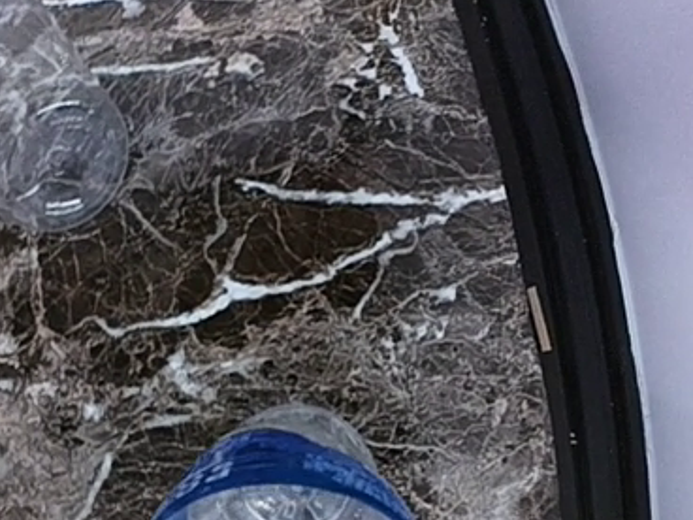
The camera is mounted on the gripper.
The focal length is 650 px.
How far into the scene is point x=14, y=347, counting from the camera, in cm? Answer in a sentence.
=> Looking through the camera, point x=14, y=347 is about 25.5 cm away.
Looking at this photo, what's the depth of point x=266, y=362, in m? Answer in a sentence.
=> Seen from the camera, point x=266, y=362 lies at a depth of 0.264 m.
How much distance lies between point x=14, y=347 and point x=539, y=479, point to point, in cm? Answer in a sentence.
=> The estimated distance from point x=539, y=479 to point x=14, y=347 is 24.0 cm.
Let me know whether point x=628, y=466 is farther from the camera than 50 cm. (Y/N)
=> N
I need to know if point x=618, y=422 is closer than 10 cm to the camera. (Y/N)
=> N
